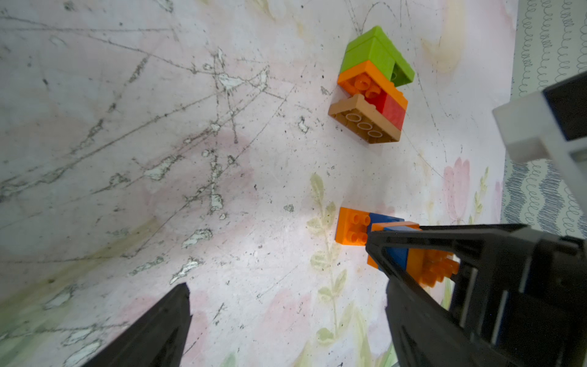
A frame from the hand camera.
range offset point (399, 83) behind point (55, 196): 0.100 m
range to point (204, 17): 0.127 m
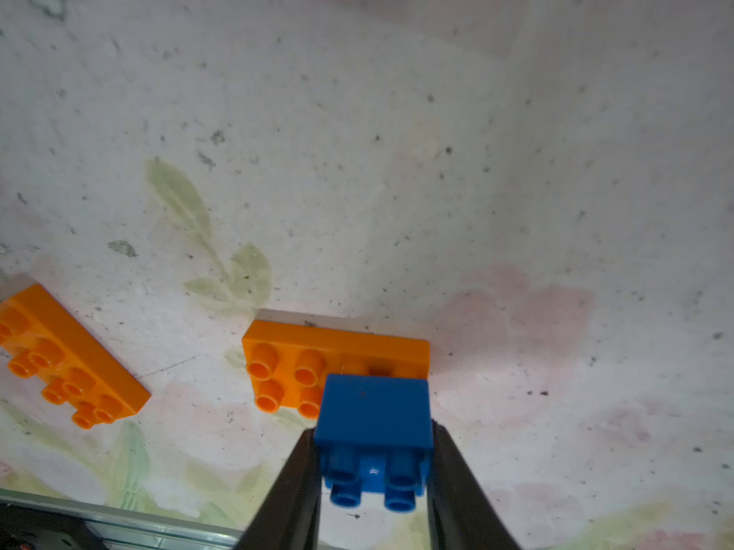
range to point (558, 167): 0.073 m
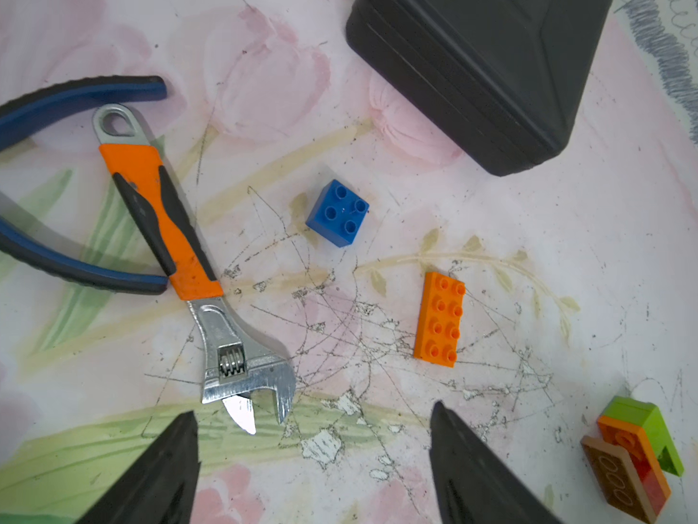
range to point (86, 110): 0.170 m
